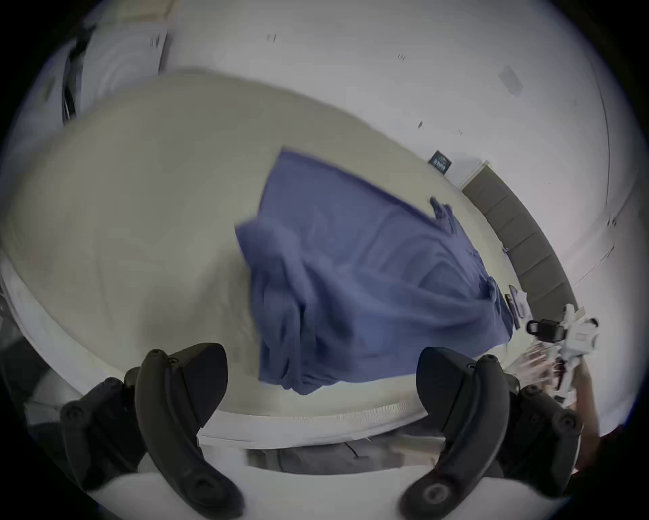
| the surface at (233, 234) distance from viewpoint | 19.0 cm |
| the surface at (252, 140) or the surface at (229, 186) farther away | The surface at (252, 140) |
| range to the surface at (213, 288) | 15.6 cm |
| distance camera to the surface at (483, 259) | 54.9 cm |
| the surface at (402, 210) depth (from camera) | 36.5 cm |
